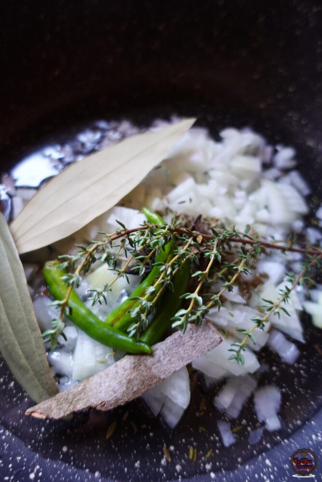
Let me know the length of the white onion piece seen at (224, 361). Give it in inches. Roughly is fine. Tell me briefly.
I'd put the white onion piece seen at (224, 361) at 1 inch.
How far away does the white onion piece seen at (224, 361) sit from the point where this was shot in inches? Roughly is fine. Tell me briefly.
About 8 inches.
